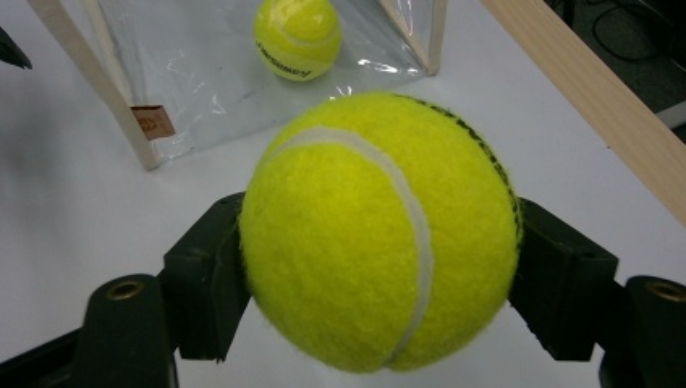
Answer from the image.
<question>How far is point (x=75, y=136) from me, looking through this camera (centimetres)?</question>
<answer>25.7</answer>
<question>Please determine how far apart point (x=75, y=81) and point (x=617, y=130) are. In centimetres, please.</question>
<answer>47.4</answer>
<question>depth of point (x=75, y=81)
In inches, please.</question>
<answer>10.9</answer>
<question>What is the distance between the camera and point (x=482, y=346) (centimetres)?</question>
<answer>22.1</answer>
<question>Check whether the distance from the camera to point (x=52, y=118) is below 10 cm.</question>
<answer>No.</answer>
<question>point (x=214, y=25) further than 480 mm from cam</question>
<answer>No.</answer>
